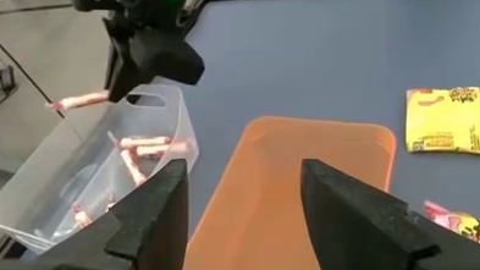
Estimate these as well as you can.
The left-right offset of the yellow packet seen at (453, 116) with respect to the end effector is 216 millimetres to the right.
The distance separating the pale pink stick seen at (95, 98) from the fingertips is 343 millimetres.
